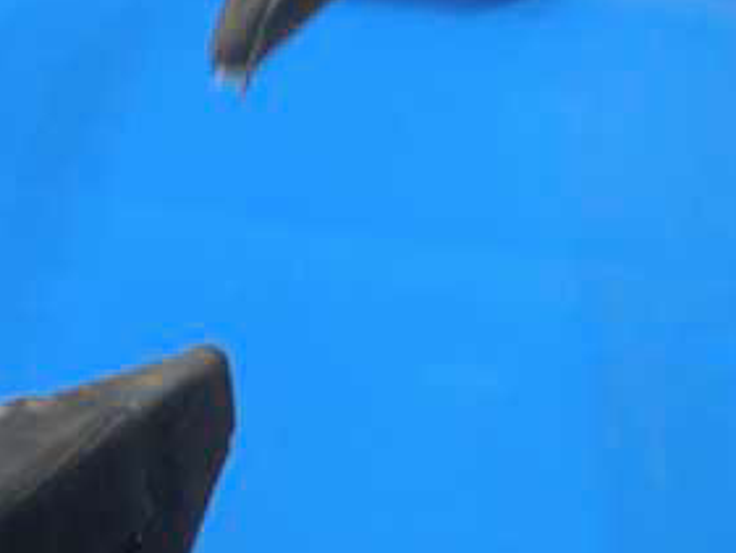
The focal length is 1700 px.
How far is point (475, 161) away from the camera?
638 mm

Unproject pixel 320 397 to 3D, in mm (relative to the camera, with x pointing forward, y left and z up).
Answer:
(537, 15, -38)

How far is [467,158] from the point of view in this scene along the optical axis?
2.096 ft

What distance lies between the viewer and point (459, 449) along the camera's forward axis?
52.7 centimetres

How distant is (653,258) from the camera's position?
60.6cm

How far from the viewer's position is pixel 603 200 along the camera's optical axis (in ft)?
2.058

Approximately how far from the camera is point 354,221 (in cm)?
60.5

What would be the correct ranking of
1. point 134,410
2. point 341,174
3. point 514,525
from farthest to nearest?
point 341,174
point 514,525
point 134,410

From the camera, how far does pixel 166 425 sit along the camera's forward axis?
0.138 meters

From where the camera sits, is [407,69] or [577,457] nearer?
[577,457]

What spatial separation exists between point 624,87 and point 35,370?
0.274m

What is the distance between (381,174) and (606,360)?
11.6 centimetres

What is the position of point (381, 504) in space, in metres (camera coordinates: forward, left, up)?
(0.506, -0.004, -0.068)

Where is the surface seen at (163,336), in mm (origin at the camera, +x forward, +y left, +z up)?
(548, 64, -19)

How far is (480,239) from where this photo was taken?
604mm

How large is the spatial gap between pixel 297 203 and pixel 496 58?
0.414ft

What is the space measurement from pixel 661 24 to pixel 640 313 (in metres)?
0.177

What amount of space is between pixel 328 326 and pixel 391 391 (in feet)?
0.115

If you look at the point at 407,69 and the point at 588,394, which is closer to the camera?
the point at 588,394

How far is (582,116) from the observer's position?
2.178 ft

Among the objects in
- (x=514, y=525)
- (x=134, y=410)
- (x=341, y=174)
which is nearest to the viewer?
(x=134, y=410)
